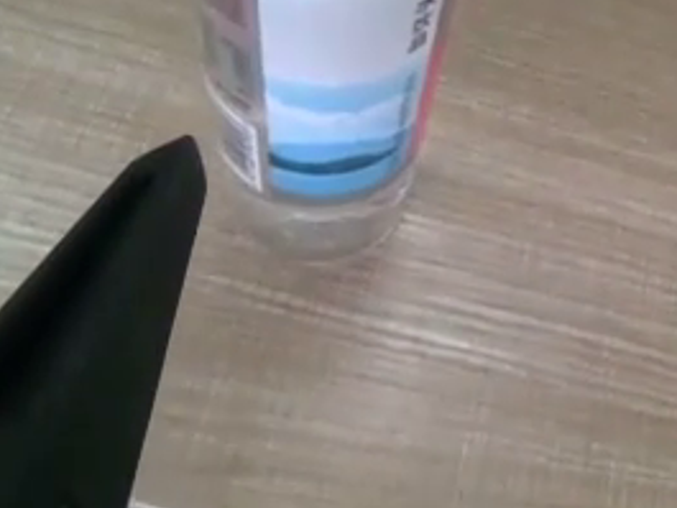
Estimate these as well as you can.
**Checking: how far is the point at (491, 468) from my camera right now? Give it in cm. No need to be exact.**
about 24 centimetres

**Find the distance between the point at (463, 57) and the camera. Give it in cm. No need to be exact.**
about 29 centimetres

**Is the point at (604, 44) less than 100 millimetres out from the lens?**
no

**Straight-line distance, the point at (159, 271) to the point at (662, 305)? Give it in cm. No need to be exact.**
about 20 centimetres

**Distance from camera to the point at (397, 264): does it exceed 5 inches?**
yes

